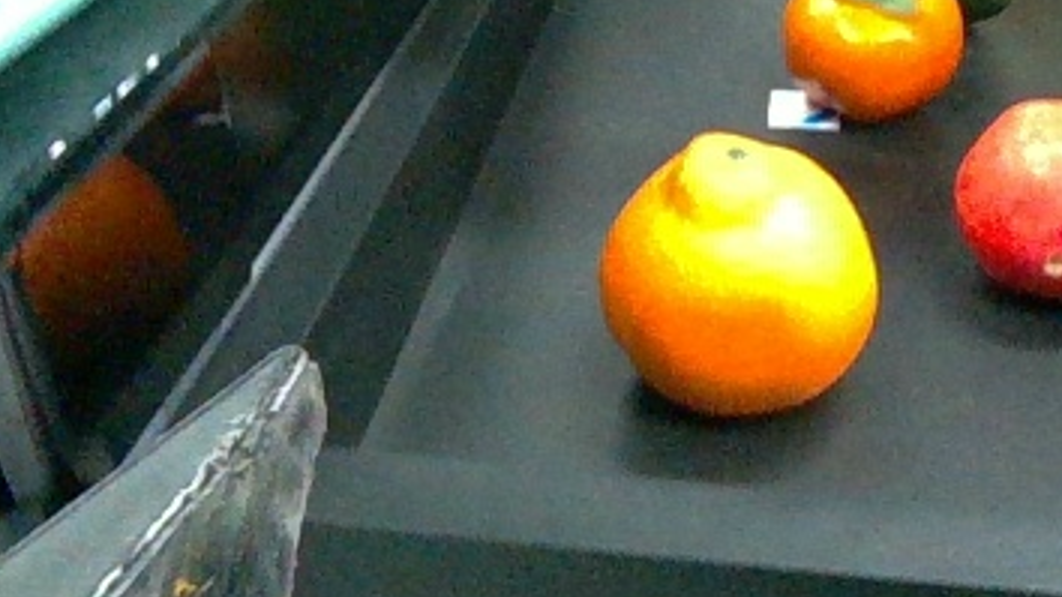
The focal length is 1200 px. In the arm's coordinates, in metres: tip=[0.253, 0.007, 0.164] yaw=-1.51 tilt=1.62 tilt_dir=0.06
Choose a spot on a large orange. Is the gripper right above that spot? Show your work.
Large orange: at (742, 271)
Spot straight below the gripper: below the picture
Gap right in the picture: about 0.013 m
Gap up in the picture: about 0.242 m
Picture right, in the arm's axes = (cos(yaw), sin(yaw)) = (cos(-1.51), sin(-1.51)) = (0.061, -0.998)
Picture up, in the arm's axes = (-sin(yaw), cos(yaw)) = (0.998, 0.061)
Move = gap right * picture right + gap up * picture up = 0.013 * (0.061, -0.998) + 0.242 * (0.998, 0.061) = (0.242, 0.002) m
Target = tip + move = (0.253, 0.007) + (0.242, 0.002) = (0.495, 0.009) m
Distance to move = sqrt(0.242^2 + 0.002^2) = 0.242 m
Lined up (within 0.02 m)? 0.242 >= 0.02, so no
